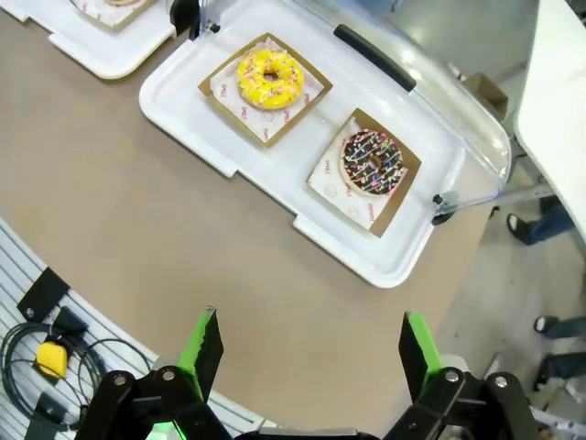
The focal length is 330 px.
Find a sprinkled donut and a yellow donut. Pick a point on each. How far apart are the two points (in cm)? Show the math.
Sprinkled donut: at (371, 160), depth ≈ 44.6 cm
Yellow donut: at (265, 93), depth ≈ 41.0 cm
Offset across the image ≈ 16.7 cm
Depth offset = 44.6 − 41.0 = 3.6 cm
Straight-line distance = √(offset across the image² + depth offset²) = √(16.7² + 3.6²) = 17.1 cm
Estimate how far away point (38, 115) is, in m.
0.364
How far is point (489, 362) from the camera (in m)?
1.667
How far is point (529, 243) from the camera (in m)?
1.776
